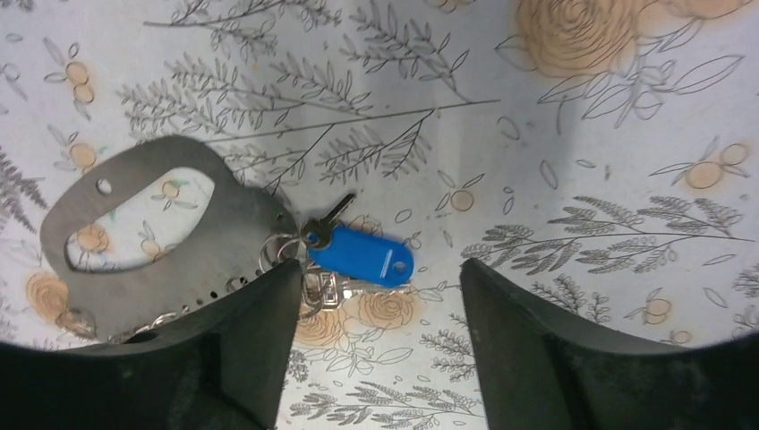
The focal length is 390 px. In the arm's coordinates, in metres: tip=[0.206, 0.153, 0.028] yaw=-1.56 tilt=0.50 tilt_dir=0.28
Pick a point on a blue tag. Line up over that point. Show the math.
Blue tag: pixel (370, 259)
Where the gripper would land: (388, 243)
Offset right in the image ≈ -0.007 m
Offset up in the image ≈ -0.007 m
Image right, in the arm's axes = (cos(yaw), sin(yaw)) = (cos(-1.56), sin(-1.56)) = (0.011, -1.000)
Image up, in the arm's axes = (-sin(yaw), cos(yaw)) = (1.000, 0.011)
Move = offset right * image right + offset up * image up = -0.007 * (0.011, -1.000) + (-0.007) * (1.000, 0.011) = (-0.007, 0.007) m
Goal = tip + move = (0.206, 0.153) + (-0.007, 0.007) = (0.199, 0.160) m
Distance to move = sqrt((-0.007)^2 + 0.007^2) = 0.010 m
Lined up before the move (within 0.02 m)? 0.010 < 0.02, so yes
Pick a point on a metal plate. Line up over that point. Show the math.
Metal plate: pixel (124, 297)
Where the gripper would land: (388, 243)
Offset right in the image ≈ -0.142 m
Offset up in the image ≈ -0.041 m
Image right, in the arm's axes = (cos(yaw), sin(yaw)) = (cos(-1.56), sin(-1.56)) = (0.011, -1.000)
Image up, in the arm's axes = (-sin(yaw), cos(yaw)) = (1.000, 0.011)
Move = offset right * image right + offset up * image up = -0.142 * (0.011, -1.000) + (-0.041) * (1.000, 0.011) = (-0.043, 0.142) m
Goal = tip + move = (0.206, 0.153) + (-0.043, 0.142) = (0.163, 0.295) m
Distance to move = sqrt((-0.043)^2 + 0.142^2) = 0.148 m
Lined up before the move (within 0.02 m)? 0.148 >= 0.02, so no
